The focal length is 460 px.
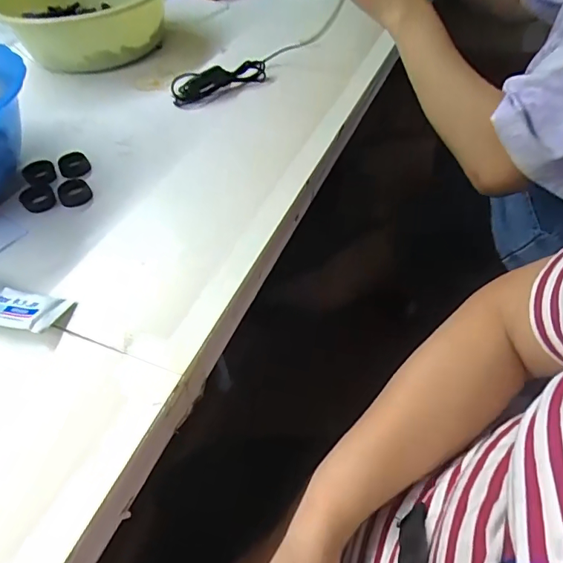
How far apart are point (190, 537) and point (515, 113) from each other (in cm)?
51.4

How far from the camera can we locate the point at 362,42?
592mm

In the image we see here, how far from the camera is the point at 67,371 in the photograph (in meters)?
0.32

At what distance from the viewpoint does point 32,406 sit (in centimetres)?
31.0

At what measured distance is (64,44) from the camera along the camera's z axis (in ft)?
1.96

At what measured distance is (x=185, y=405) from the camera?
11.91 inches

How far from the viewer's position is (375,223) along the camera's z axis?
1009 mm

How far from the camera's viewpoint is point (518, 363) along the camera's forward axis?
340mm

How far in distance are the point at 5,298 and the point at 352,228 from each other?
79.3 cm

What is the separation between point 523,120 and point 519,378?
0.757 feet

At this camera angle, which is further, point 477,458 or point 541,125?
point 541,125

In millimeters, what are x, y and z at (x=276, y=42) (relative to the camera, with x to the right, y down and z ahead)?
(-10, -476, 915)

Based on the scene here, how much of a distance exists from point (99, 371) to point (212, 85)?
0.39 meters

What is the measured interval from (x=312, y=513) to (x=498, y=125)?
359mm

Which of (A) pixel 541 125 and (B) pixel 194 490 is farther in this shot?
(B) pixel 194 490

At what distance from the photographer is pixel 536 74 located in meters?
0.42

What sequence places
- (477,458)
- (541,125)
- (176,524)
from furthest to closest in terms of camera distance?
1. (176,524)
2. (541,125)
3. (477,458)

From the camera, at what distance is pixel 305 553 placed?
0.30 metres

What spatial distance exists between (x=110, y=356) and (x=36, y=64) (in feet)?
1.62

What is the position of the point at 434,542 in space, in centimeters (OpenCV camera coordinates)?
(9.3, 15.9, 28.0)

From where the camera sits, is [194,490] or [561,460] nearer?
[561,460]

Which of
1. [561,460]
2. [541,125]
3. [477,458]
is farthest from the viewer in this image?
[541,125]

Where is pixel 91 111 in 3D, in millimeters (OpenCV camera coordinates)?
(-224, -201, 543)
